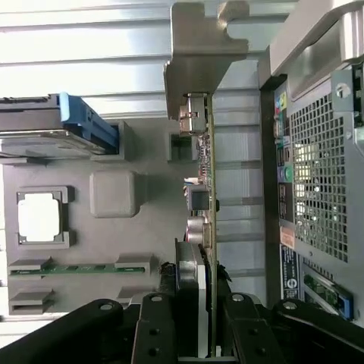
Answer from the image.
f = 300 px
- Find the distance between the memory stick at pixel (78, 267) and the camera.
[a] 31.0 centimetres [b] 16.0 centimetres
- [a] 31.0 centimetres
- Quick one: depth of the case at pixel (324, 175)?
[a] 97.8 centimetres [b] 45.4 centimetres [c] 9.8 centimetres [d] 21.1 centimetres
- [d] 21.1 centimetres
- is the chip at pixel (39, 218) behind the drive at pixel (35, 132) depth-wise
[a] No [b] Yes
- [b] Yes
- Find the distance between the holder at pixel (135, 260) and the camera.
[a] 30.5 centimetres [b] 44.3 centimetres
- [a] 30.5 centimetres
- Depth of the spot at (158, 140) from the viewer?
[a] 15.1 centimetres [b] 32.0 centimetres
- [b] 32.0 centimetres
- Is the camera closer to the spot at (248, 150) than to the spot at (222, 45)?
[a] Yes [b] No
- [b] No
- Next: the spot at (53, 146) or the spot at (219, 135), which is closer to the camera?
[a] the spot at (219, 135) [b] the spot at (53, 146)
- [b] the spot at (53, 146)
